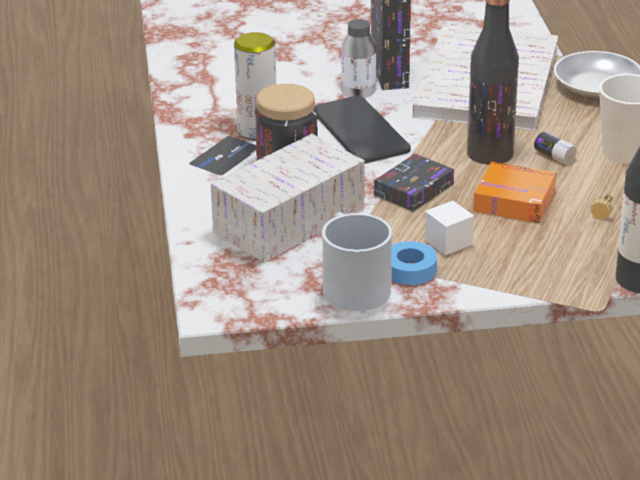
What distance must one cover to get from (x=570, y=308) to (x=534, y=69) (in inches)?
20.32

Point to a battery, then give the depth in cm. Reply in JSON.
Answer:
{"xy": [555, 148], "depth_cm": 215.5}

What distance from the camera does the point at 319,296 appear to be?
75.92 inches

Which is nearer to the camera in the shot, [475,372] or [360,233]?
[360,233]

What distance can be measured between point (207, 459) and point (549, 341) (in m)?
0.676

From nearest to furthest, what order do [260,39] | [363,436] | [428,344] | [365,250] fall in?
[365,250] → [260,39] → [363,436] → [428,344]

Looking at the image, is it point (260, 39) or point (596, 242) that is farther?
point (260, 39)

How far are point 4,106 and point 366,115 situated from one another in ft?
5.790

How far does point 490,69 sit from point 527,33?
1.168 feet

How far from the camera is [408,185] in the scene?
2080 mm

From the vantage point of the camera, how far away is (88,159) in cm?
364.2

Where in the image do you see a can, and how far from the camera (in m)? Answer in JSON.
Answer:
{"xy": [252, 76], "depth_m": 2.167}

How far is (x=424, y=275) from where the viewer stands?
1942 mm

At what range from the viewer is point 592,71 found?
2.358 meters

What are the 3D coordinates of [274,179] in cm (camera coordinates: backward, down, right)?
(-200.8, -7.1, -5.3)

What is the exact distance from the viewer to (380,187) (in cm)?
209.1

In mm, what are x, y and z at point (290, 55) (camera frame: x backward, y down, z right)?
(-2423, -261, -42)

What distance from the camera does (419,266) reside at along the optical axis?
1.941m

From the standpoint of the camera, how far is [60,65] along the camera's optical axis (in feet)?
13.137
